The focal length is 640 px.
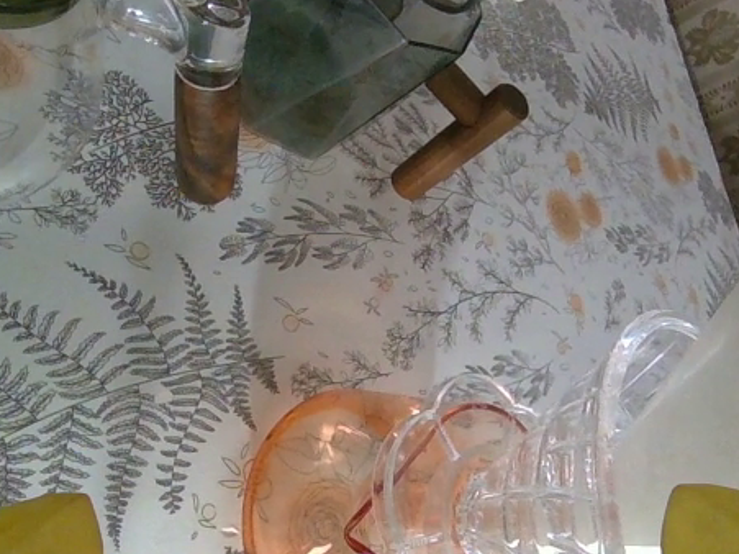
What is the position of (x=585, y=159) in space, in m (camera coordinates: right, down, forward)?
(0.173, -0.093, 0.510)

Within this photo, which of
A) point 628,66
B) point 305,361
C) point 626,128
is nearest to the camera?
point 305,361

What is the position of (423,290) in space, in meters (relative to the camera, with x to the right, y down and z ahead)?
(0.030, 0.008, 0.350)

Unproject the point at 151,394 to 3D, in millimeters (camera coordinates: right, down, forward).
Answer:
(-82, 44, 240)

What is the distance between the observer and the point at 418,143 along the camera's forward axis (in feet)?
1.250

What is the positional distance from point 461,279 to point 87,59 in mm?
222

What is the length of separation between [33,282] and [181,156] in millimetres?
70

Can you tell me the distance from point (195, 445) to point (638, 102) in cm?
53.9

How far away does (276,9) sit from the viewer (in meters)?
0.257

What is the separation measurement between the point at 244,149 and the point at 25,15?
16.9cm

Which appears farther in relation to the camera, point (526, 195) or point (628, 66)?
point (628, 66)

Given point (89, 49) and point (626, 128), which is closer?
point (89, 49)

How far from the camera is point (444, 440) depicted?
0.206 meters

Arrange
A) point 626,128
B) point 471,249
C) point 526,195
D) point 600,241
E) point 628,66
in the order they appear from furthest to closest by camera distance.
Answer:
1. point 628,66
2. point 626,128
3. point 600,241
4. point 526,195
5. point 471,249

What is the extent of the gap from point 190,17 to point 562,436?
14.2cm

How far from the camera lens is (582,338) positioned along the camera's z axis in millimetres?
438

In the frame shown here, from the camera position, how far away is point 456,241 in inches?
14.94

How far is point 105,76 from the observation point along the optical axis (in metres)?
0.263

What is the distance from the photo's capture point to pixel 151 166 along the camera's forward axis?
26.6 centimetres

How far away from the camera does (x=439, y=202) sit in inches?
14.91

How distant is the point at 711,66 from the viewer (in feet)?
2.505

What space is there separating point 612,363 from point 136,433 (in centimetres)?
17.0

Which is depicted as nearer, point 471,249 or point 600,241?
point 471,249
